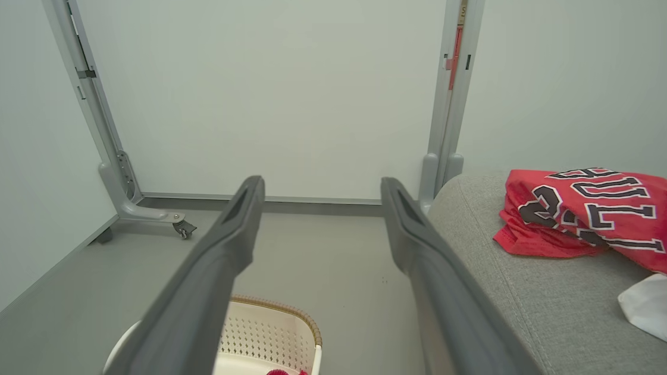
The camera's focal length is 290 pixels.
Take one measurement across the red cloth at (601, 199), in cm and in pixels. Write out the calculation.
True size ≈ 9.0 cm
Edges: (594, 254), (605, 169)
Size in the image = √((605 - 594)² + (254 - 169)²) = 86 px
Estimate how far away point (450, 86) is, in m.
0.736
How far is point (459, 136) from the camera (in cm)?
77.6
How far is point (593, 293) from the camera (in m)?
0.255
